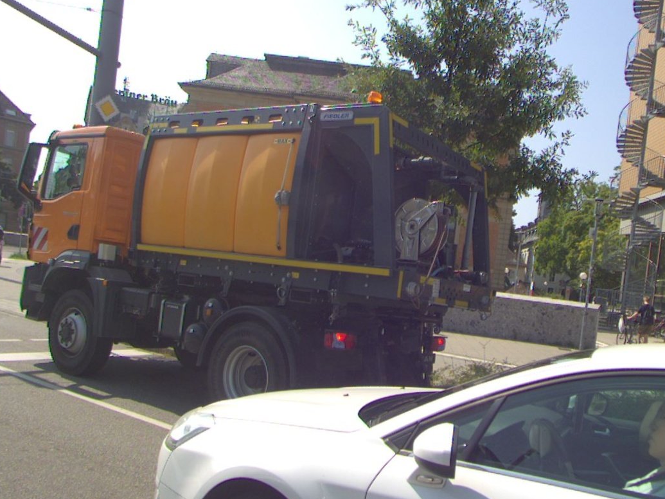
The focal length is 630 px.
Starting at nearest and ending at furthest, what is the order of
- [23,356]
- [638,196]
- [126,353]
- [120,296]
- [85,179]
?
[120,296] < [85,179] < [23,356] < [126,353] < [638,196]

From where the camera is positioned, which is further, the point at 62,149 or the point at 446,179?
the point at 62,149

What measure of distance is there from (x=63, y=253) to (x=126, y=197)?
1.04m

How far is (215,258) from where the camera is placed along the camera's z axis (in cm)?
656

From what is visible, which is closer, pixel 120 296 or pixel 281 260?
pixel 281 260

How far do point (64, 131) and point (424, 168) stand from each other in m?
4.79

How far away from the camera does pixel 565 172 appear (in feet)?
29.9

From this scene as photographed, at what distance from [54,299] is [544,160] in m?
6.48

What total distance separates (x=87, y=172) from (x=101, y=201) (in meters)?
0.41

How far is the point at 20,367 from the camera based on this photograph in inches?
317

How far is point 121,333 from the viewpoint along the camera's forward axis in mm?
7687

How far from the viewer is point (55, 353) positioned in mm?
8156

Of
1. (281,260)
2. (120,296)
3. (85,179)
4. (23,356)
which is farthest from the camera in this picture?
(23,356)

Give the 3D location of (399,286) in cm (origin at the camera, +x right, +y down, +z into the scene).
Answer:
(55, 29, 516)

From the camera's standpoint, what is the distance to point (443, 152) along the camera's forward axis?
21.3 ft

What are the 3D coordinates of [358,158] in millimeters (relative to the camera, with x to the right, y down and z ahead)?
(264, -856, 6334)

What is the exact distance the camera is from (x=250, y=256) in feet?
20.5

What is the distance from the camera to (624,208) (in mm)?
33232

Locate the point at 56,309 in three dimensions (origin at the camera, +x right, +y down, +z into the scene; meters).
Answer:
(-3.44, 0.74, 8.23)

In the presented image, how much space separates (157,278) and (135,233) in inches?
26.7

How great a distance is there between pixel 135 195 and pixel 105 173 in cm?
47

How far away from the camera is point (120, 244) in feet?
27.1

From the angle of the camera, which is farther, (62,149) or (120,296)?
(62,149)
